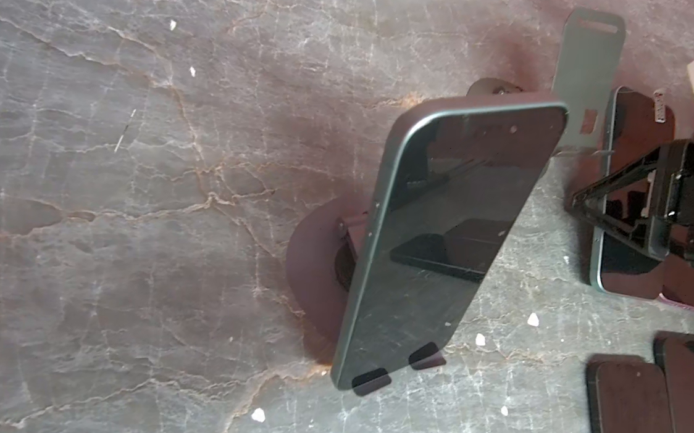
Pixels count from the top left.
[request] What's the distance to the point at (623, 281) from the camera position? A rough figure will do. Say it as you would aloud.
[reply] Thirty centimetres
[request] In terms of distance to the camera, which is greater: the point at (674, 195) or the point at (591, 273)?
[reply] The point at (591, 273)
[request] The point at (118, 405) or the point at (139, 8), which one's closer?
[reply] The point at (118, 405)
[request] What distance is the point at (175, 228) from the camera at? A rough figure will do. Say it as you would aloud.
[reply] Twenty-two centimetres
